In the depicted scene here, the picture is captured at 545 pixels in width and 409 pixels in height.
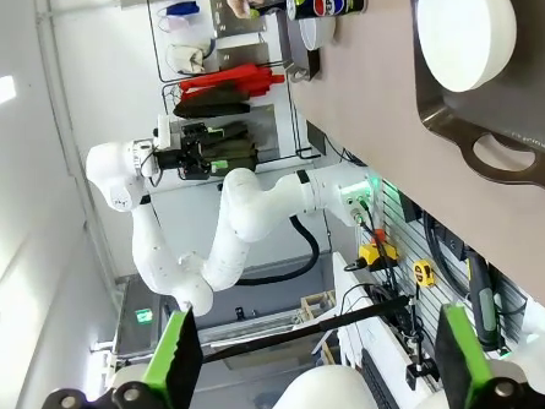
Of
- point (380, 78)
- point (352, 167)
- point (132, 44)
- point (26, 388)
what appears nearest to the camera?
point (380, 78)

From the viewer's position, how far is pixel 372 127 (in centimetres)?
71.2

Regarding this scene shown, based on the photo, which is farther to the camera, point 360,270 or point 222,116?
point 222,116

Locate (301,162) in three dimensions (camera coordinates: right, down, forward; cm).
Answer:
(31.0, -44.9, 470.5)

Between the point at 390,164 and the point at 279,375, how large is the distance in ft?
11.628

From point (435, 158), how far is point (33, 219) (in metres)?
3.122

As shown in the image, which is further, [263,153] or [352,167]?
[263,153]

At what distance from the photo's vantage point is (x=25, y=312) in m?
2.496

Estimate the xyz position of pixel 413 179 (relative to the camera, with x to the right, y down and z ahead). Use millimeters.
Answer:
(197, -35, 601)

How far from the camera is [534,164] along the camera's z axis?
0.323 metres

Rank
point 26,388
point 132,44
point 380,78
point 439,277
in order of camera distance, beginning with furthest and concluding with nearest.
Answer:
point 132,44 > point 26,388 > point 439,277 > point 380,78

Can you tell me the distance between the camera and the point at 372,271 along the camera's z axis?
1.088 m

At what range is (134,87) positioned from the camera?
4113 mm

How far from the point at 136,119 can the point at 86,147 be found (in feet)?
1.973

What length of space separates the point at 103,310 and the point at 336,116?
149.26 inches

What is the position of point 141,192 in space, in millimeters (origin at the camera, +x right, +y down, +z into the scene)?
(-324, -28, 1066)

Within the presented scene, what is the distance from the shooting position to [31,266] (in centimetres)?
276.3

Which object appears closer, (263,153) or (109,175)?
(109,175)

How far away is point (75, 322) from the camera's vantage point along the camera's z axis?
327.2 centimetres

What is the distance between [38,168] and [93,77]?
1246 millimetres

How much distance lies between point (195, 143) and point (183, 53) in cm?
338.7

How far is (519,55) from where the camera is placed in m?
0.323

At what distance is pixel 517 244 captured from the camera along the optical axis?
38.9 centimetres
